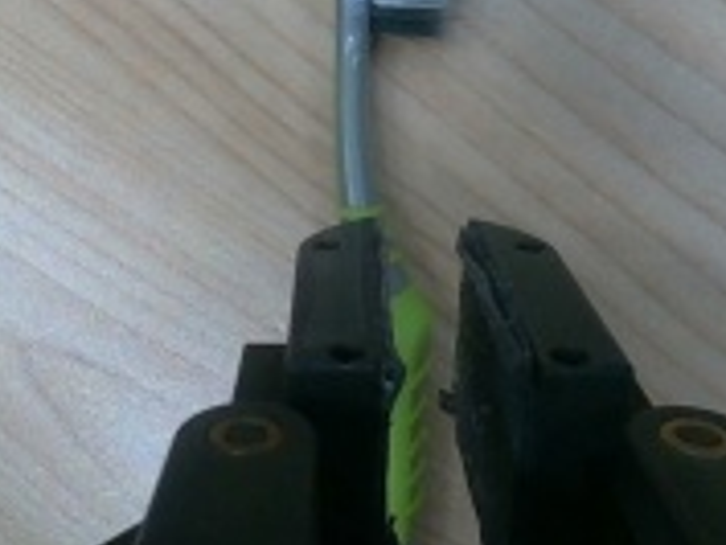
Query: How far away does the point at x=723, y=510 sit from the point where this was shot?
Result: approximately 6.5 centimetres
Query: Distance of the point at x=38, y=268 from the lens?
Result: approximately 14.6 centimetres
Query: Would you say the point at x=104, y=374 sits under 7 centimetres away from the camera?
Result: no
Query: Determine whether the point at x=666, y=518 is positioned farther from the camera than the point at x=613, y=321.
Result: no
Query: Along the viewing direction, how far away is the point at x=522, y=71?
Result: approximately 14.1 centimetres
